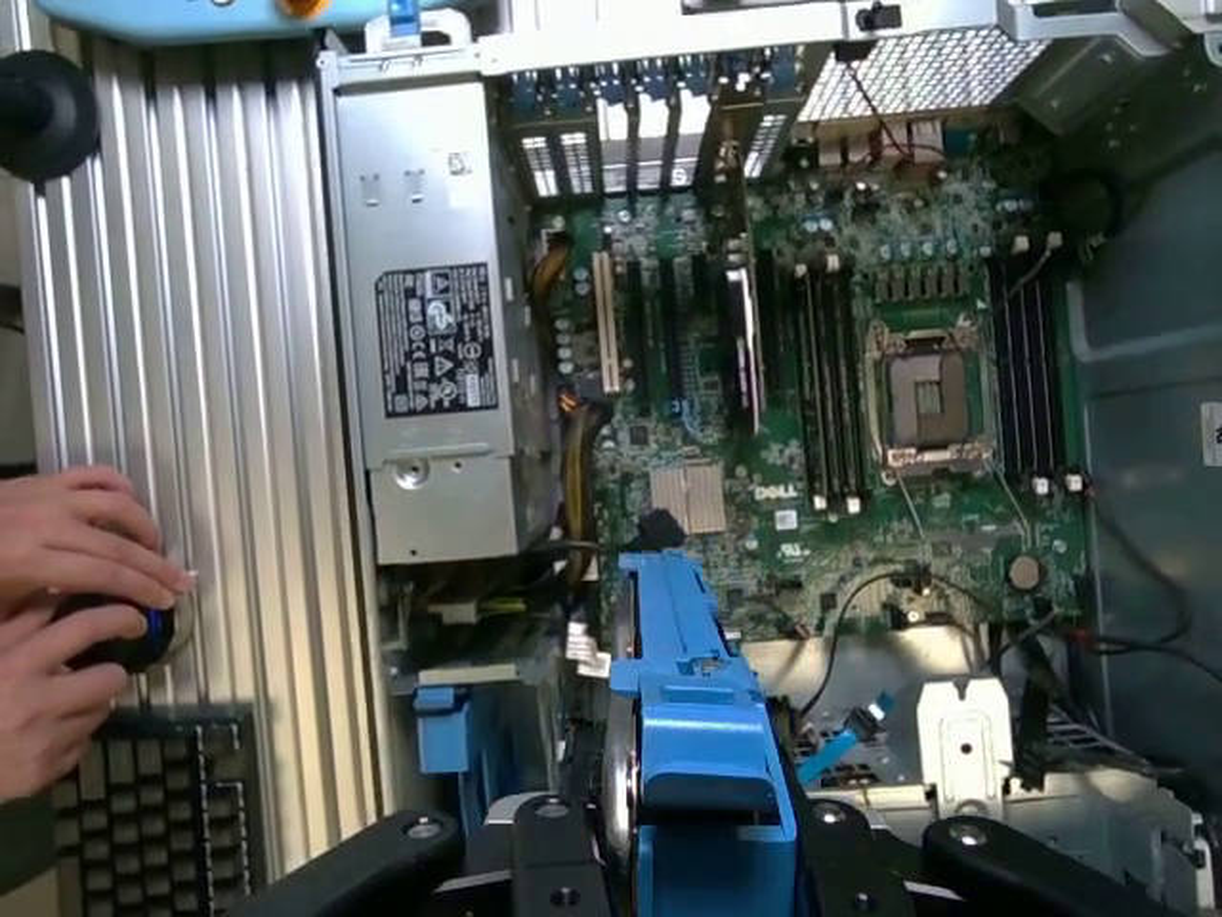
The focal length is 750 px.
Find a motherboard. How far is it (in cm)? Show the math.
Pixel: (842, 400)
Edge pixels: (797, 159), (834, 614)
Span in the image = √((834 − 797)² + (614 − 159)²) = 457 px
Actual span ≈ 28.5 cm
Depth = focal length × actual span / span in the image = 750 × 28.5 / 457 = 46.8 cm
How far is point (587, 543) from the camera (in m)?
0.385
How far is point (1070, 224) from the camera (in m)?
0.453
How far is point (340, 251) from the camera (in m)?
0.327
